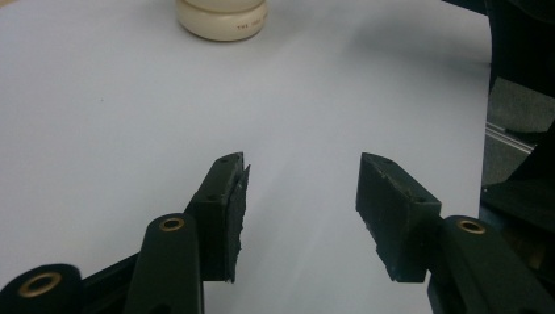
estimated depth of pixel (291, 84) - 28.2 cm
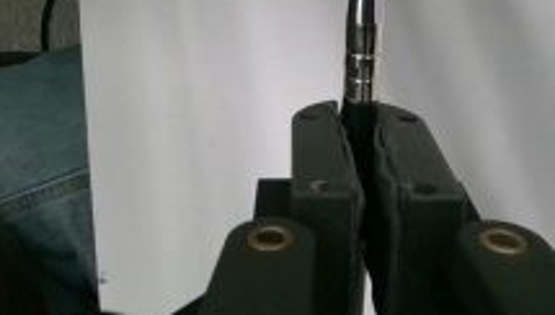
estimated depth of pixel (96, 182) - 20.8 cm
